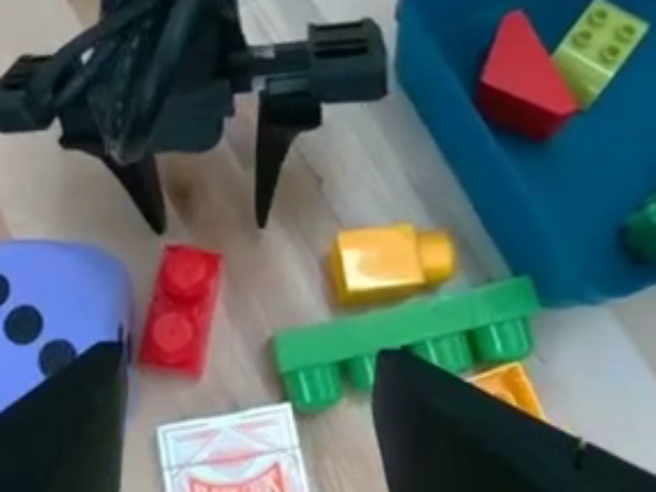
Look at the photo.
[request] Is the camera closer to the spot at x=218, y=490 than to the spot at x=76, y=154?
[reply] yes
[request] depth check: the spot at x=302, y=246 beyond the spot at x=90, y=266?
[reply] yes
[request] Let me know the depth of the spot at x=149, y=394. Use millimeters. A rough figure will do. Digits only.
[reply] 370
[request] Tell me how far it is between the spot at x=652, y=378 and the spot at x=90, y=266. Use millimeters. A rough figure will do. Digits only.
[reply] 283
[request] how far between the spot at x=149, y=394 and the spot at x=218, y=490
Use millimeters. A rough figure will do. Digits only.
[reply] 61
